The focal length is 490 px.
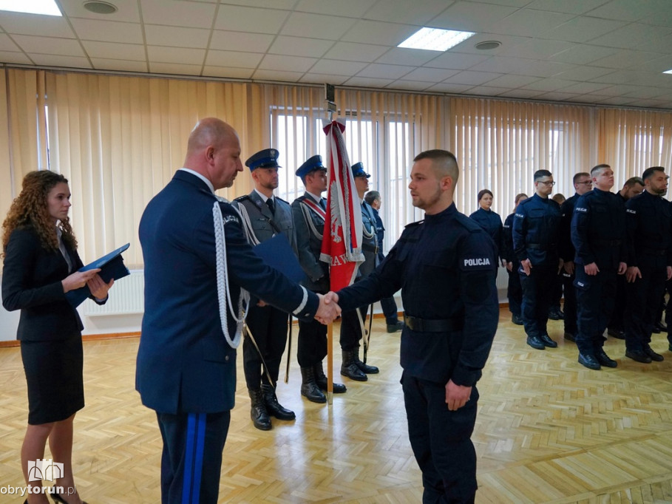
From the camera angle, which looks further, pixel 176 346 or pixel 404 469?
pixel 404 469

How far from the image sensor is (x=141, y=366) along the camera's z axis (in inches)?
61.5

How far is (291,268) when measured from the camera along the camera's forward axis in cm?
210

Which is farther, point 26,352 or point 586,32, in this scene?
point 586,32

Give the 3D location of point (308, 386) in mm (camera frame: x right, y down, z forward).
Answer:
(-204, 1007, 3631)

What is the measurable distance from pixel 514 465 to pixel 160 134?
196 inches

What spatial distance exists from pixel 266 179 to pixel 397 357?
2389 millimetres

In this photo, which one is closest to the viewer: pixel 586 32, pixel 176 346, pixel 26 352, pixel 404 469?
pixel 176 346

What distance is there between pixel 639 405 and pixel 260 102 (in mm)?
4969

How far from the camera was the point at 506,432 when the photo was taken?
2972 millimetres

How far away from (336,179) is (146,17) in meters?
2.21

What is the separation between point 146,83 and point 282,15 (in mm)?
2342

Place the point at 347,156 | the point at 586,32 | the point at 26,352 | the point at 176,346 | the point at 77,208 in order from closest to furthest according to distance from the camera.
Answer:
the point at 176,346, the point at 26,352, the point at 347,156, the point at 586,32, the point at 77,208

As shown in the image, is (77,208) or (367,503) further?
(77,208)

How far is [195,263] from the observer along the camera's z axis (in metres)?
1.51

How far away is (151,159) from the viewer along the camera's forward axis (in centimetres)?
565

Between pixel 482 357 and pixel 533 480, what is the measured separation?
114 centimetres

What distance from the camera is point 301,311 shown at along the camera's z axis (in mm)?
1752

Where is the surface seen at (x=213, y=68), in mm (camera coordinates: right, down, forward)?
(-1369, -2049, 5429)

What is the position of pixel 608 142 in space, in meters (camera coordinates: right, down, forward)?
(4.32, -1.74, 7.71)

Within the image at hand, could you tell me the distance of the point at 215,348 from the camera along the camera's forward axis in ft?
5.03

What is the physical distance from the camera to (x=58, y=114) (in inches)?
211

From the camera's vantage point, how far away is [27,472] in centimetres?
204
